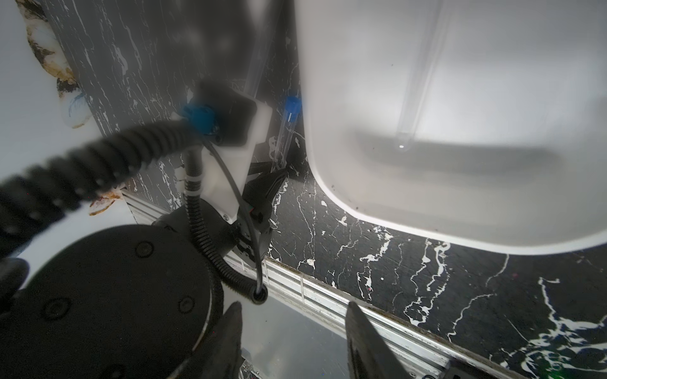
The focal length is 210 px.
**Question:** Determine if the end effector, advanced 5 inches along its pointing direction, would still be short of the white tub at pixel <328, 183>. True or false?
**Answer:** False.

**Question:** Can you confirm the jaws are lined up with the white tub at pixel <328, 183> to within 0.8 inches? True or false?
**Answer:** False.

